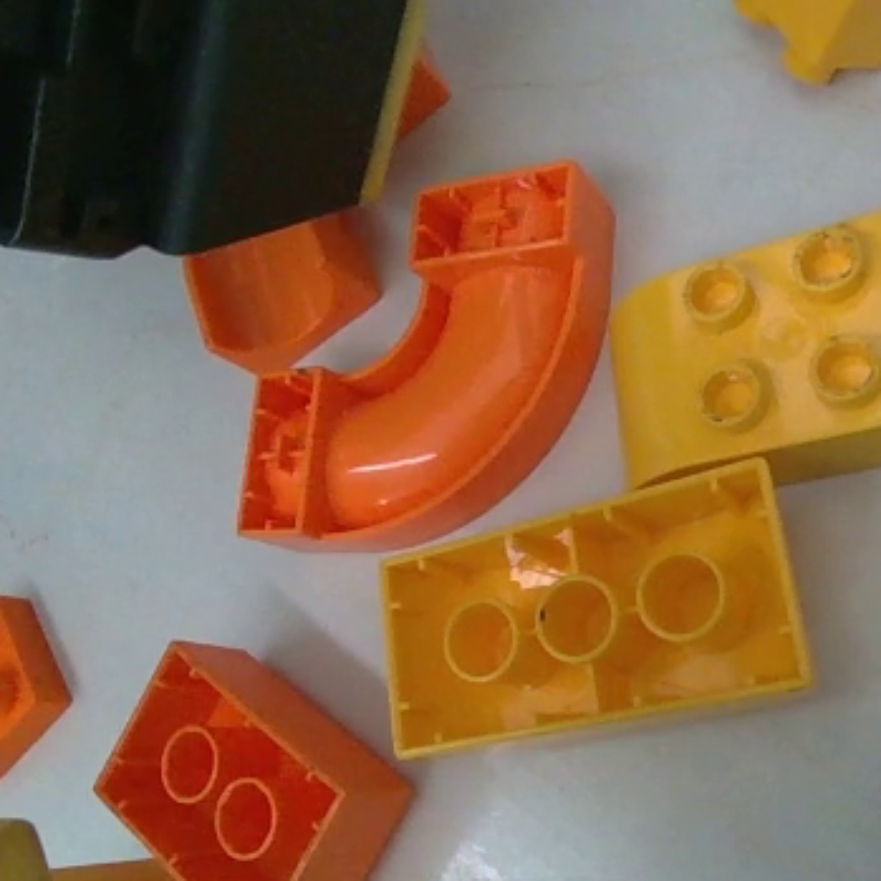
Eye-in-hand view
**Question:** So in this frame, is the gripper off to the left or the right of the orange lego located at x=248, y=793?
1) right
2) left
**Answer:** 1

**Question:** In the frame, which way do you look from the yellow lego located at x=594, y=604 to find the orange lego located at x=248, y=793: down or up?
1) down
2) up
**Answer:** 1

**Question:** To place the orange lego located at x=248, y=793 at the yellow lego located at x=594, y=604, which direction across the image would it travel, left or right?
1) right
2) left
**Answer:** 1

